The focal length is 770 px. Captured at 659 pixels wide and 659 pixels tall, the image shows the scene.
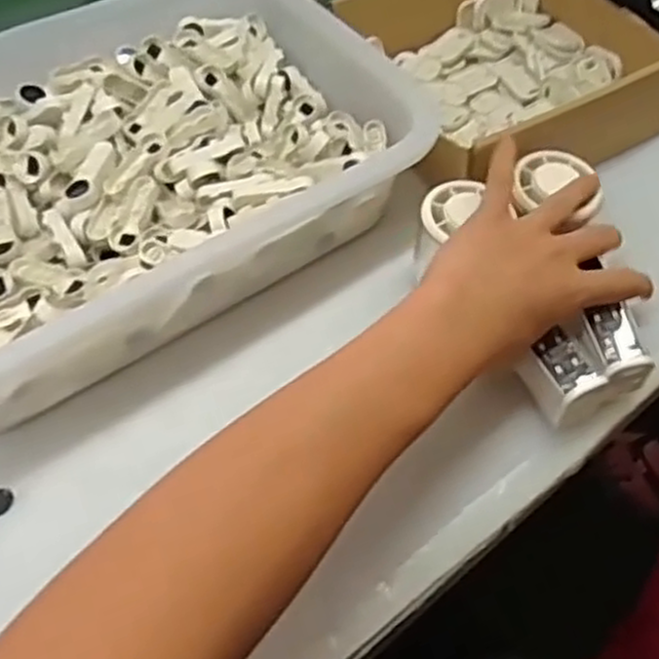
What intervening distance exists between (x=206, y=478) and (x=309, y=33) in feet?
1.22

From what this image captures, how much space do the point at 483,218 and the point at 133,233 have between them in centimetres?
22.1

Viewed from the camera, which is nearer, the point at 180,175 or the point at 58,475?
the point at 58,475

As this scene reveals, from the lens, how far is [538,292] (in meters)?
0.38

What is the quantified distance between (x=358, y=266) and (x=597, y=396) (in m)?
0.18

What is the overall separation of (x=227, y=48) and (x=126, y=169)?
132mm

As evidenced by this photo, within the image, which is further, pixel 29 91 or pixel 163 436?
pixel 29 91

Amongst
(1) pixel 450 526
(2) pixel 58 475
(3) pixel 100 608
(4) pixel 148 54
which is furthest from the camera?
(4) pixel 148 54

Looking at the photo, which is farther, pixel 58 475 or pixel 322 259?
pixel 322 259

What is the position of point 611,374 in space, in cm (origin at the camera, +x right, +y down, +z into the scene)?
(15.0, 2.4, 39.7)

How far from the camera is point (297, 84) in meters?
0.55

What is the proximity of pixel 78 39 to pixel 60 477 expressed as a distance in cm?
31.7

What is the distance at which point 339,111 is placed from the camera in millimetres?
529

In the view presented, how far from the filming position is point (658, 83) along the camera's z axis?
49.9cm

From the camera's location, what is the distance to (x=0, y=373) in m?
0.42

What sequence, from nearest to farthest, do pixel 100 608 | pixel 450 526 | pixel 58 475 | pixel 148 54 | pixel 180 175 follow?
pixel 100 608
pixel 450 526
pixel 58 475
pixel 180 175
pixel 148 54

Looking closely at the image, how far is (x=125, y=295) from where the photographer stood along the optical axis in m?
0.43

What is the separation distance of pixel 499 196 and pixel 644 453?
26.20 inches

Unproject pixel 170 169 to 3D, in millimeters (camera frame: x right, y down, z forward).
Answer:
(-98, -102, 499)

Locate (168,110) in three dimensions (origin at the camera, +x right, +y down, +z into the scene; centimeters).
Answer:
(-10.7, -14.9, 53.1)

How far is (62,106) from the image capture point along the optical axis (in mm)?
527

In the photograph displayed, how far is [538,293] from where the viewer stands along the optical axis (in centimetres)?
37.9

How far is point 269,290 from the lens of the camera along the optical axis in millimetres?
507
